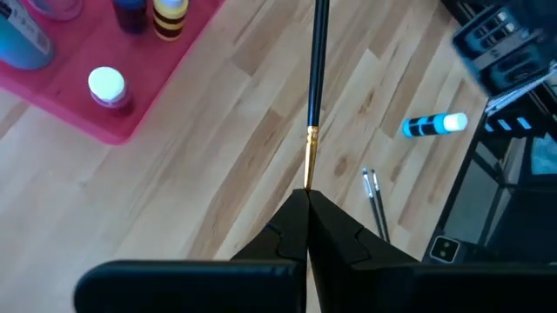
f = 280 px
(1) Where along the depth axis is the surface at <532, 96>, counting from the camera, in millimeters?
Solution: It's about 640 millimeters away.
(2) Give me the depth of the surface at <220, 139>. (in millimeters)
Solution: Roughly 380 millimeters from the viewpoint.
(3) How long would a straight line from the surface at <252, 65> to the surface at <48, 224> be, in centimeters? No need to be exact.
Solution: I get 31 centimeters.
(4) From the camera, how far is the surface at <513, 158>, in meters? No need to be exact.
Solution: About 2.08 meters from the camera.
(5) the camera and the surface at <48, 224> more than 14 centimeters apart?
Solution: yes
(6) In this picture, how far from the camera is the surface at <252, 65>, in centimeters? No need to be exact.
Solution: Approximately 40 centimeters.
